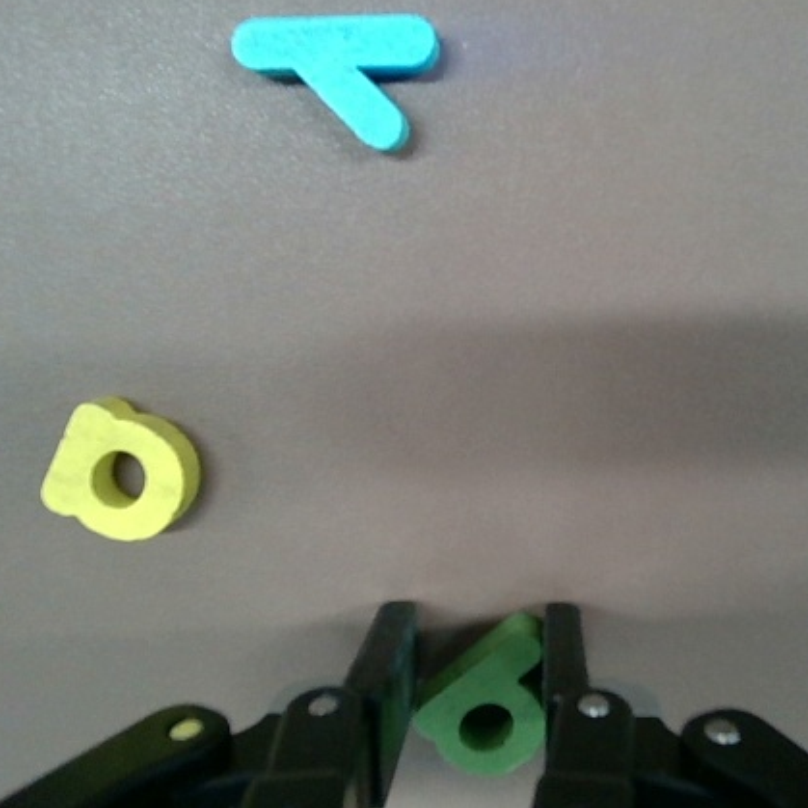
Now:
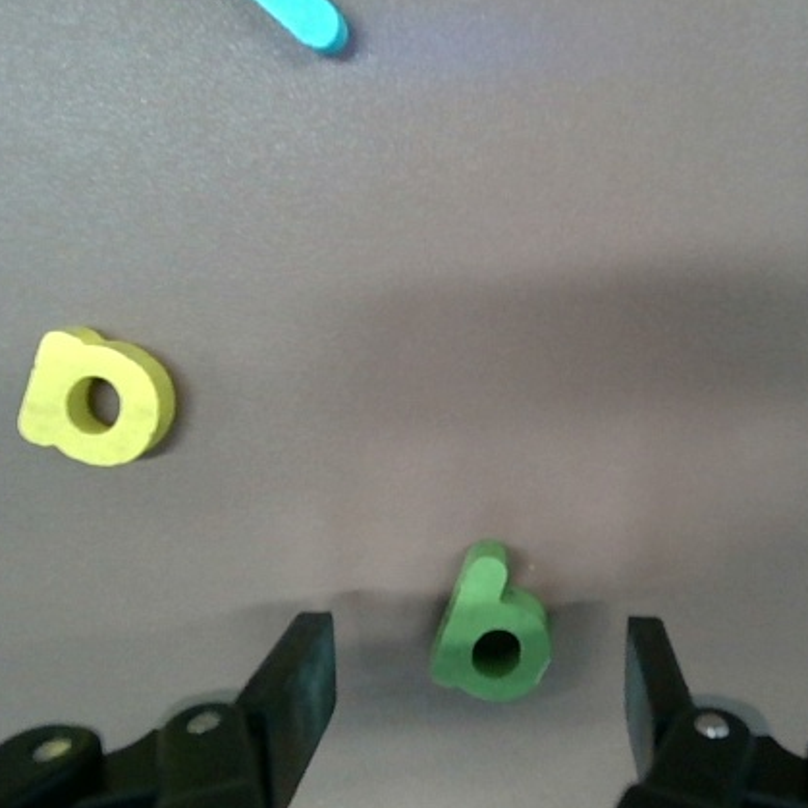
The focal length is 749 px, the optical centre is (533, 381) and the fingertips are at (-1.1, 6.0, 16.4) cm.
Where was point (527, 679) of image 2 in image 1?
[516, 755]
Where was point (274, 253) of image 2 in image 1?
[314, 340]
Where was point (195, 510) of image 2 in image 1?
[209, 588]
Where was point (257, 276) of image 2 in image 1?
[294, 360]
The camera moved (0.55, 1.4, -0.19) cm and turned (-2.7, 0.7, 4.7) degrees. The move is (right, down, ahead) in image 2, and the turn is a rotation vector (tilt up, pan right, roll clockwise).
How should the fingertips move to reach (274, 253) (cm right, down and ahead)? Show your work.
Same point in image 1: (314, 340)
Lens distortion: small
Corrected for the turn = (314, 340) rotated by (2.7, -0.7, -4.7) degrees = (299, 323)
Disparity in y = 323 − 253 = 70 px
Pixels from centre = 323 − 381 = -58 px
Depth = (focal length × move down − pixels from centre × move ahead) ÷ disparity = (749 × 1.4 − (-58) × (-0.19)) ÷ 70 = (1048.6 − 11.02) ÷ 70 = 1037.58 ÷ 70 = 14.8 cm
Right of the camera = (x − centre x) × depth ÷ focal length = (274 − 533) × 14.8 ÷ 749 = -5.1 cm
Down from the camera = (y − centre y) × depth ÷ focal length = (253 − 381) × 14.8 ÷ 749 = -2.5 cm
Offset = (right, down, depth) − fingertips = (-5.1, -2.5, 14.8) − (-1.1, 6.0, 16.4) = (-4.0, -8.5, -1.6) cm
Would closing now pinch that exact spot? no
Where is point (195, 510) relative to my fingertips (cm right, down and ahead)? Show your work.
Same point in image 1: (209, 588)
Lens distortion: small
Corrected for the turn = (209, 588) rotated by (2.7, -0.7, -4.7) degrees = (219, 577)
Disparity in y = 577 − 510 = 67 px
Pixels from centre = 577 − 381 = 196 px
Depth = (focal length × move down − pixels from centre × move ahead) ÷ disparity = (749 × 1.4 − 196 × (-0.19)) ÷ 67 = (1048.6 − (-37.24)) ÷ 67 = 1085.84 ÷ 67 = 16.2 cm
Right of the camera = (x − centre x) × depth ÷ focal length = (195 − 533) × 16.2 ÷ 749 = -7.3 cm
Down from the camera = (y − centre y) × depth ÷ focal length = (510 − 381) × 16.2 ÷ 749 = 2.8 cm
Offset = (right, down, depth) − fingertips = (-7.3, 2.8, 16.2) − (-1.1, 6.0, 16.4) = (-6.2, -3.2, -0.2) cm
Would closing now pinch that exact spot? no
